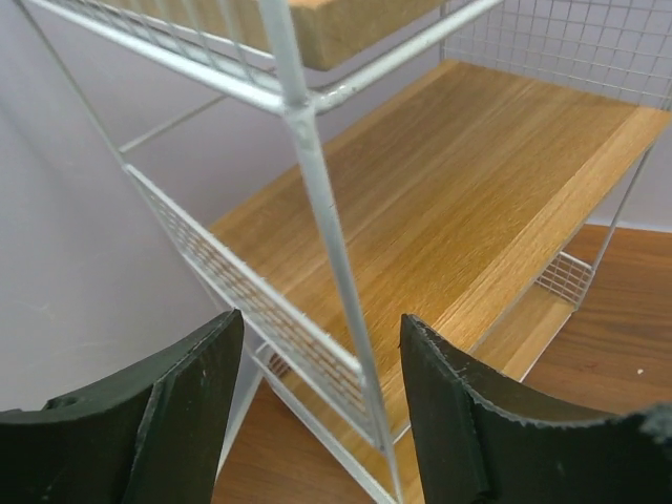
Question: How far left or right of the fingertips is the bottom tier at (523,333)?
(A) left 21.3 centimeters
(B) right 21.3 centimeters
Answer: (B)

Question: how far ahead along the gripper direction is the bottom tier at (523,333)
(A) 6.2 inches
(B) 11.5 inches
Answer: (A)

